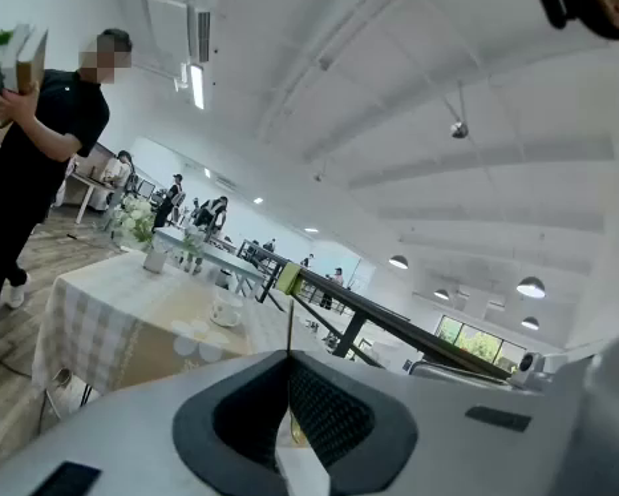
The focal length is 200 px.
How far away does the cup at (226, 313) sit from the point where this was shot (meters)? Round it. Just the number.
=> 0.6
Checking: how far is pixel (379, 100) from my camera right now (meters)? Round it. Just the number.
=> 2.5
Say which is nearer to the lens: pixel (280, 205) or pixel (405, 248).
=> pixel (280, 205)
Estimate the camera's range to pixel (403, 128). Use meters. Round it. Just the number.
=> 2.9
